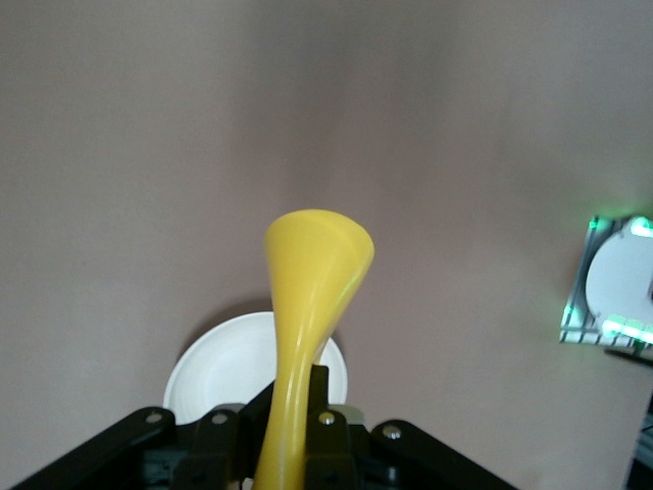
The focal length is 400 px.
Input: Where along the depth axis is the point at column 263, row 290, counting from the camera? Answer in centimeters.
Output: About 43.5cm
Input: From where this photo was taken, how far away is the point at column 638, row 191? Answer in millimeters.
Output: About 603mm
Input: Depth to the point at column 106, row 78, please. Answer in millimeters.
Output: About 359mm
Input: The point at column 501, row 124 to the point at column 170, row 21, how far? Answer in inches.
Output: About 15.7in
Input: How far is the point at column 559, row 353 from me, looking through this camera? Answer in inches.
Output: About 23.6in
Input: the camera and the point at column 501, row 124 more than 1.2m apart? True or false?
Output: False
